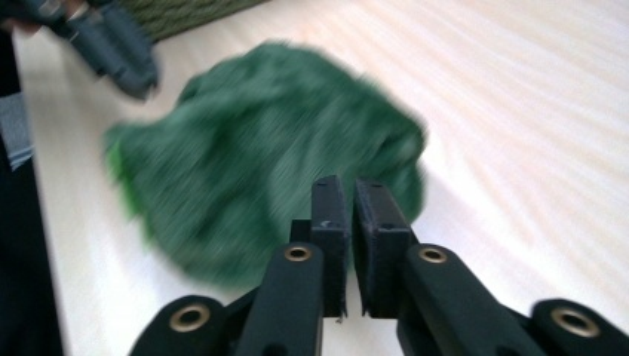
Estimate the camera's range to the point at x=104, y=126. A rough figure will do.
I'd estimate 257mm.
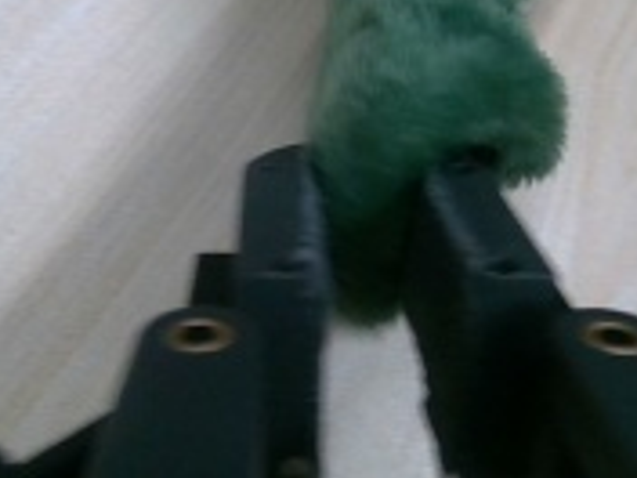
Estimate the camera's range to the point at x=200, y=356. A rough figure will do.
I'd estimate 68mm.
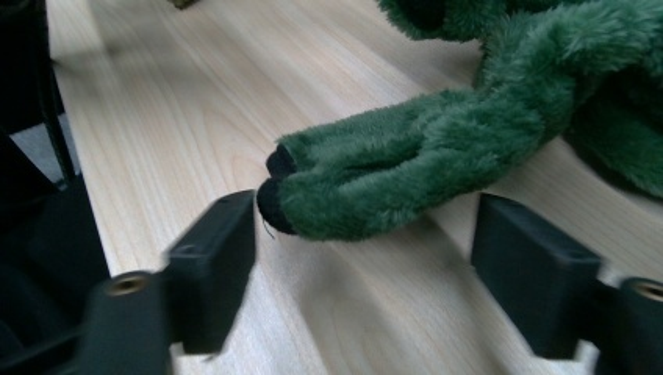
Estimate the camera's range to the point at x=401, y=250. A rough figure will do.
I'd estimate 118mm.
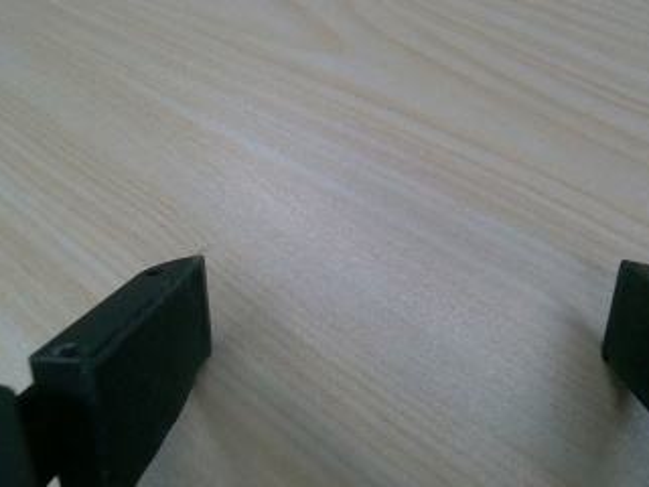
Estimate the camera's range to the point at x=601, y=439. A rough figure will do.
I'd estimate 86mm.
